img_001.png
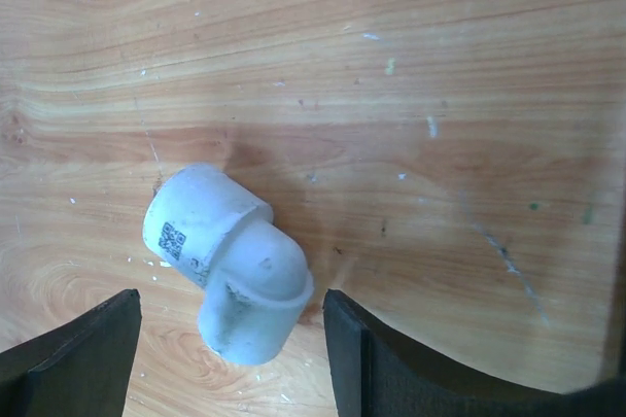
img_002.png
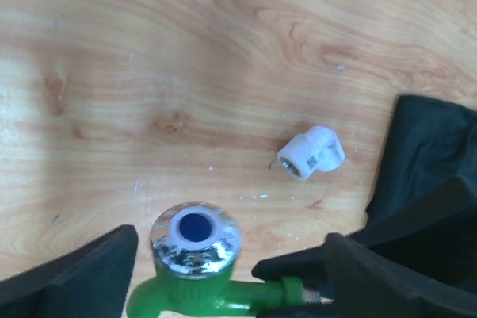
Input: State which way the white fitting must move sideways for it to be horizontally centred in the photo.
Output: left
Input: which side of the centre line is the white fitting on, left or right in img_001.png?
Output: left
